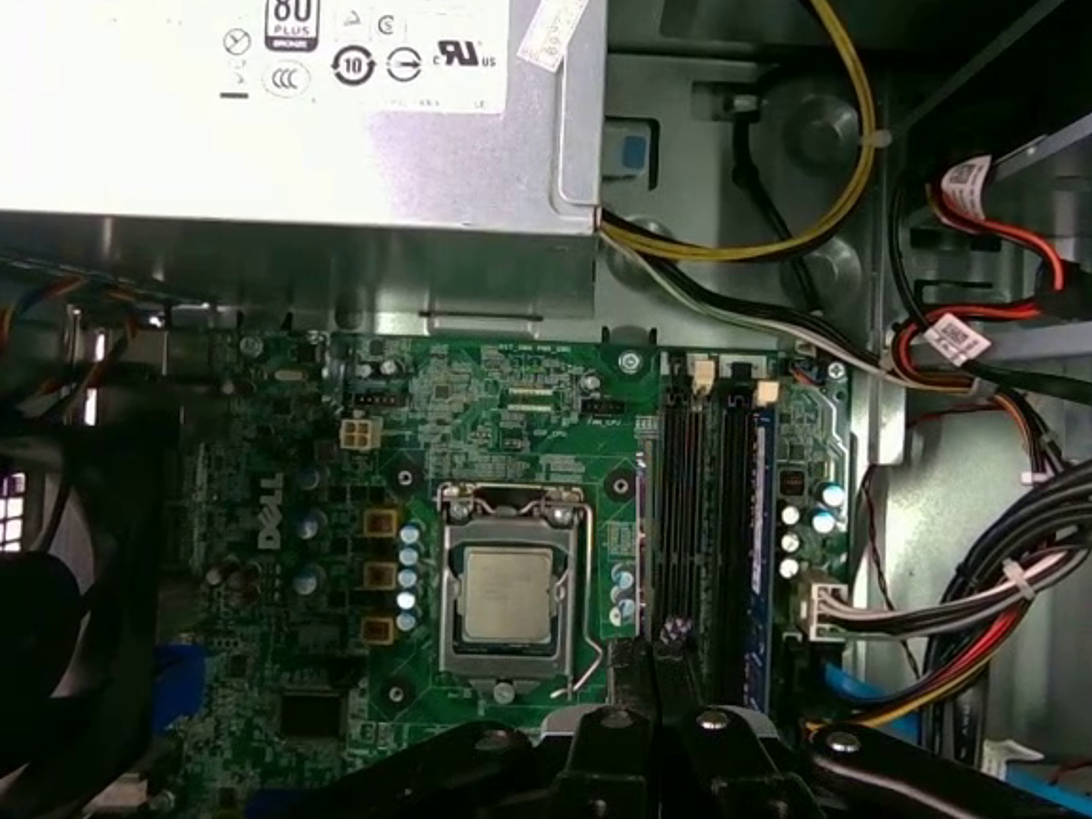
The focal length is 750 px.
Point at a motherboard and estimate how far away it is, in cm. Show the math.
Position in the image: (430, 521)
Edges: (192, 571), (788, 595)
Apparent size = sqrt((788 - 192)**2 + (595 - 571)**2) = 596 px
Physical size ~ 20.6 cm
Distance = focal length * physical size / apparent size = 750 * 20.6 / 596 = 25.9 cm
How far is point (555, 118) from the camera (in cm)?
12.2
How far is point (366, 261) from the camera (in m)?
0.16
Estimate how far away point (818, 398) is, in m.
0.26
